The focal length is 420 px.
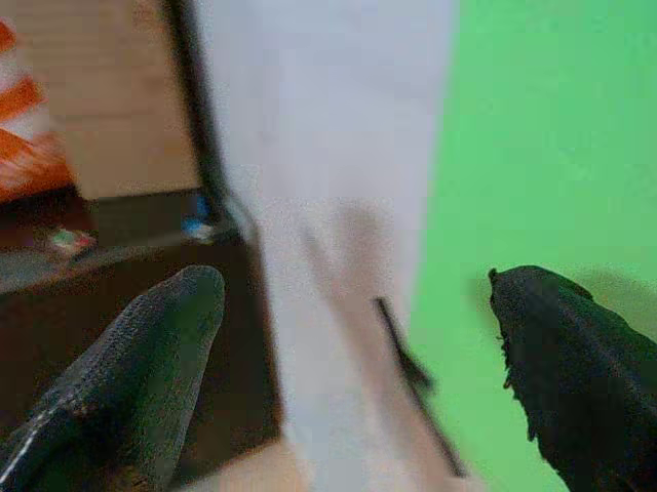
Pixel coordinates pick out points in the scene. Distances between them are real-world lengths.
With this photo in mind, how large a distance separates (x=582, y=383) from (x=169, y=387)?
6.8 centimetres

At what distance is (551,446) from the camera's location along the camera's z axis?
0.255ft

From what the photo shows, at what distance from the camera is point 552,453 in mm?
77

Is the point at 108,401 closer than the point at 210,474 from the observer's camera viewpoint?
Yes

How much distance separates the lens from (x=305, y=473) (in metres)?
0.78

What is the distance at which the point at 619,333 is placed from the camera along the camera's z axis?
6.7cm

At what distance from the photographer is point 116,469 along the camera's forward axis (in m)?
0.06

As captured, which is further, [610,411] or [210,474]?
[210,474]

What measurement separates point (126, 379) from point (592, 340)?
2.86 inches

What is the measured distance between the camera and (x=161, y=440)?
0.07m

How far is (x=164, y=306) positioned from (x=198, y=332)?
0.01 metres

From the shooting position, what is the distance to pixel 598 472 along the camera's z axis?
65 mm

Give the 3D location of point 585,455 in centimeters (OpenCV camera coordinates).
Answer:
(4.2, 3.5, 6.8)

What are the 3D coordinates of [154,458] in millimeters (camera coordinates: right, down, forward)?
(-28, 35, 66)

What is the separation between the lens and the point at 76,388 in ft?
0.19

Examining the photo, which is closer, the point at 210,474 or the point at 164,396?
the point at 164,396

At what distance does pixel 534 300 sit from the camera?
0.272ft

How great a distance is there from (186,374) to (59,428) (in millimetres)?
22

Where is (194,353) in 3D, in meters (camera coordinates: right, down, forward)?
(-0.025, 0.021, 0.078)
